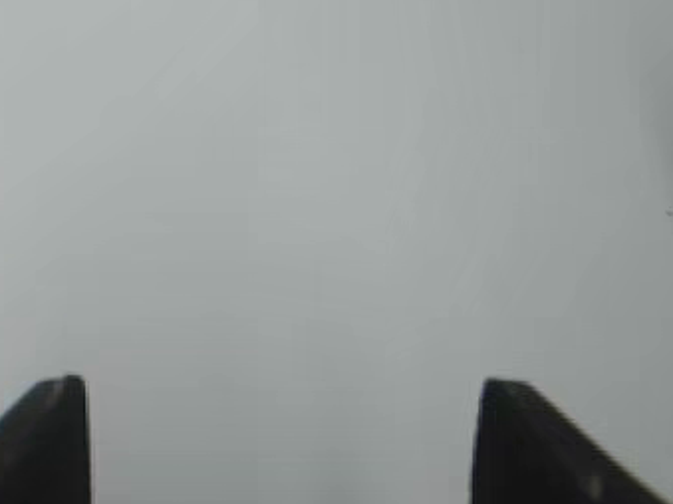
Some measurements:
Please report the distance between the lens and pixel (292, 501).
a) 6.8 cm b) 26.1 cm c) 3.4 cm d) 13.3 cm
b
Distance from pixel (292, 501) to pixel (519, 346)?
a) 7.8 cm b) 3.9 cm
a
Can you tell if pixel (217, 94) is more than 50 cm away from the camera?
a) No b) Yes
a
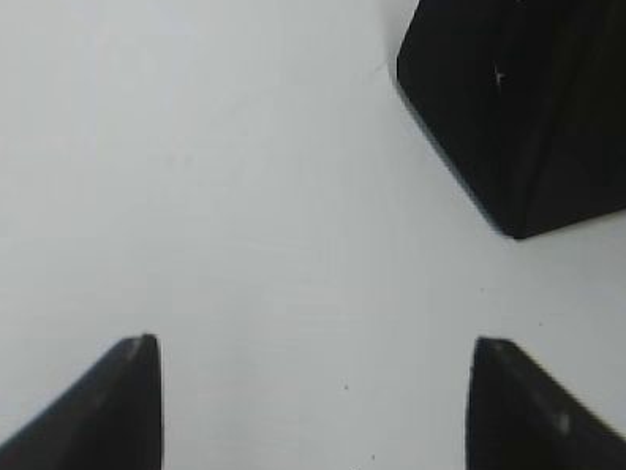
Please report the distance between the lens and the bag at (582, 37).
a) 19.1 cm b) 35.2 cm
b
Distance from pixel (204, 190) to the bag at (582, 37)?
a) 39.3 cm b) 6.5 cm c) 21.6 cm d) 11.8 cm
c
Can you tell if pixel (64, 466) is more than 4 cm away from the camera?
a) No b) Yes
b
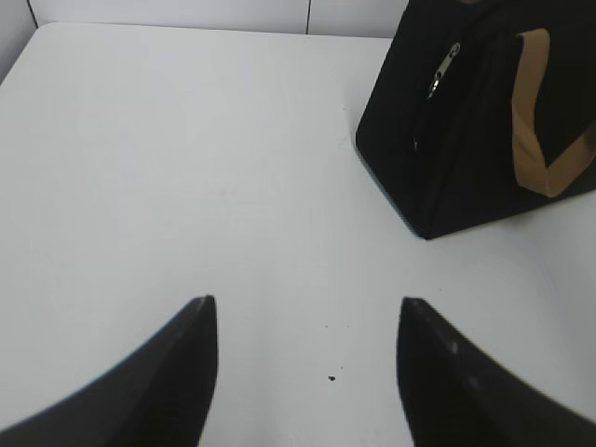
Please report the distance between the lens and the bag at (466, 140).
a) 11.8 cm b) 17.1 cm c) 36.1 cm d) 24.8 cm
c
Distance from pixel (179, 99) to the bag at (466, 140)?
a) 18.6 cm b) 35.3 cm c) 67.0 cm d) 127.1 cm
b
Can you tell if pixel (115, 96) is more than 32 cm away from the camera?
a) No b) Yes
b
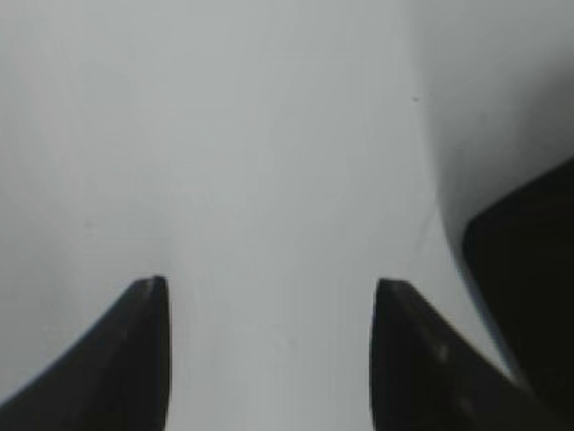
Please report the distance between the lens and pixel (413, 236).
a) 27.9 cm b) 47.0 cm
a
Distance from pixel (342, 368) to pixel (413, 236)?
a) 6.1 cm b) 3.1 cm
a
Can you tell if pixel (64, 227) is more than 60 cm away from the camera?
a) Yes b) No
b
